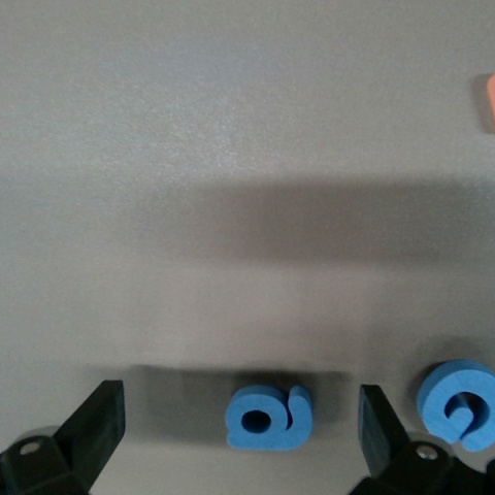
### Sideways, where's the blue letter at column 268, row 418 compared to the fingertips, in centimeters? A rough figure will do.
Maybe 1 centimeter to the right.

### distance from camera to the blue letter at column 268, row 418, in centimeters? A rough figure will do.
That's 16 centimeters.

